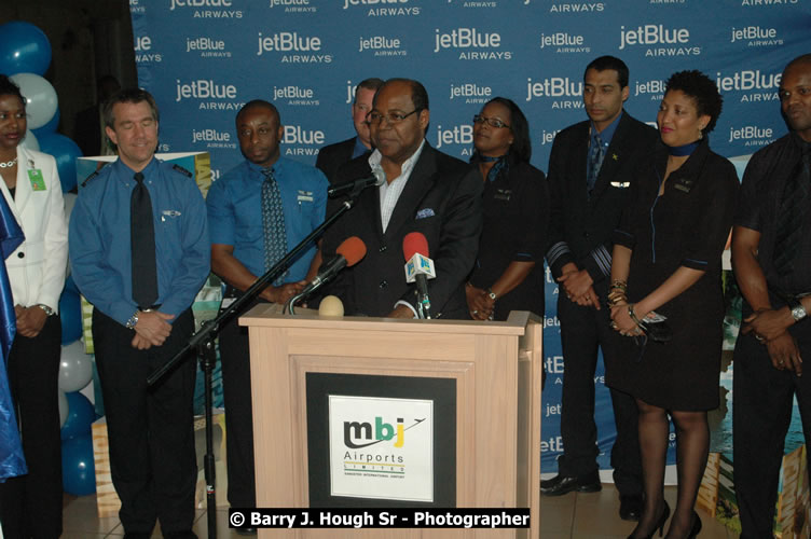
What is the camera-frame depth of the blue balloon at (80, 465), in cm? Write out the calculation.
Edge pixels: (76, 437), (80, 496)
Real size parallel to the image plane ≈ 31.8 cm
Size in the image = sqrt((80 - 76)^2 + (496 - 437)^2) = 59 px
Focal length ≈ 830 px
Depth = focal length * real size / size in the image = 830 * 31.8 / 59 = 447.4 cm
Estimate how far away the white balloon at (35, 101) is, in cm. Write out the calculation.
Edge pixels: (20, 73), (40, 128)
Real size parallel to the image plane ≈ 31.0 cm
Size in the image = sqrt((40 - 20)^2 + (128 - 73)^2) = 59 px
Depth = focal length * real size / size in the image = 830 * 31.0 / 59 = 436.1 cm
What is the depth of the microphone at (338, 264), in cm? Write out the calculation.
Edge pixels: (284, 311), (364, 242)
Real size parallel to the image plane ≈ 30.3 cm
Size in the image = sqrt((364 - 284)^2 + (311 - 242)^2) = 106 px
Depth = focal length * real size / size in the image = 830 * 30.3 / 106 = 237.3 cm
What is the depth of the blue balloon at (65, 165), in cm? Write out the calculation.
Edge pixels: (36, 131), (70, 192)
Real size parallel to the image plane ≈ 37.6 cm
Size in the image = sqrt((70 - 36)^2 + (192 - 131)^2) = 70 px
Depth = focal length * real size / size in the image = 830 * 37.6 / 70 = 445.8 cm
